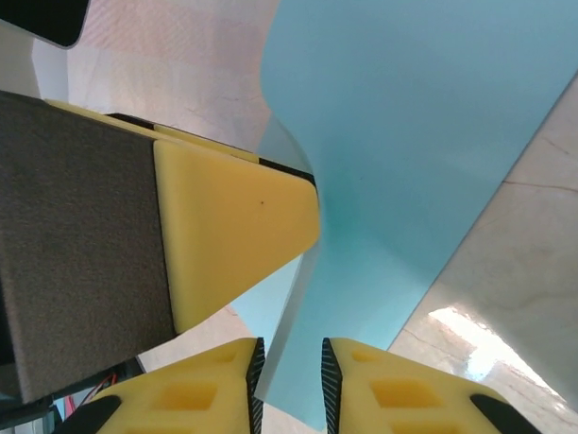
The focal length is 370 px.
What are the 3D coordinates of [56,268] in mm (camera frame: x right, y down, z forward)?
(-39, 9, 62)

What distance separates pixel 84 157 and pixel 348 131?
90 millimetres

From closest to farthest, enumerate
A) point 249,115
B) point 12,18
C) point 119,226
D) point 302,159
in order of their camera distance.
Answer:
point 119,226 < point 12,18 < point 302,159 < point 249,115

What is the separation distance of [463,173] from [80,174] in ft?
0.300

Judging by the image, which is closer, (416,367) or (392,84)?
(416,367)

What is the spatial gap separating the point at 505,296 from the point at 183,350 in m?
0.231

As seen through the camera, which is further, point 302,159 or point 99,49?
point 99,49

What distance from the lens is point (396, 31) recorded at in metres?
0.112

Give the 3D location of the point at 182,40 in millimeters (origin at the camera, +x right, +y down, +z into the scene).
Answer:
(-64, -107, 223)

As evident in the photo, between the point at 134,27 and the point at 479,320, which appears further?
the point at 134,27

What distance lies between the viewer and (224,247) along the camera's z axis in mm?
71

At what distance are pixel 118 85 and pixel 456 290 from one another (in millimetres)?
330

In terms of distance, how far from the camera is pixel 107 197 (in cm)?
6.4

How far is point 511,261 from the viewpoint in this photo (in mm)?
93

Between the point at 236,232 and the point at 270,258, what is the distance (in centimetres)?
1.1

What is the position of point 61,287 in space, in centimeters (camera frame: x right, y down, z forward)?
(-3.9, 1.2, 6.3)

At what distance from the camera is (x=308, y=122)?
5.74 inches

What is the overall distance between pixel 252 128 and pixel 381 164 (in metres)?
0.076

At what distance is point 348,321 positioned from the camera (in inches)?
5.47

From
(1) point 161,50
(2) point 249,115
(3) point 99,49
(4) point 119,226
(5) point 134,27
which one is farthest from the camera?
(3) point 99,49

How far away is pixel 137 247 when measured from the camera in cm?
6.7

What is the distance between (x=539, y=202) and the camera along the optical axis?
0.287 ft

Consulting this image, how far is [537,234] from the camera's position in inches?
3.48
